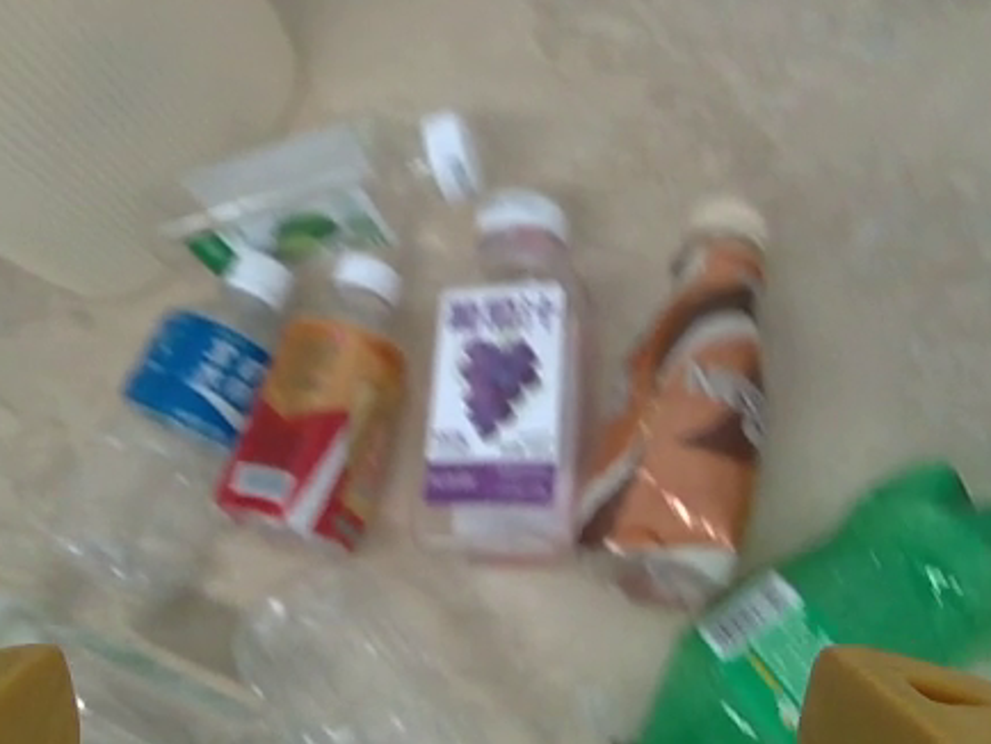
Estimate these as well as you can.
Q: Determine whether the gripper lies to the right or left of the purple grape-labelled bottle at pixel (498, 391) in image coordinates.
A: left
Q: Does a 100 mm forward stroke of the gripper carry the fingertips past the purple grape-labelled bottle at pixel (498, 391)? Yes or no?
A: no
